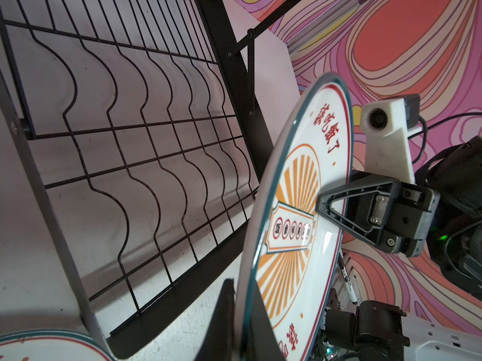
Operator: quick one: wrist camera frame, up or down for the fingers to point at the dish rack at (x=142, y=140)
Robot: up
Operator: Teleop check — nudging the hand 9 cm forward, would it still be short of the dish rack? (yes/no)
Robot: yes
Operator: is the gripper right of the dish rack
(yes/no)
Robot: yes
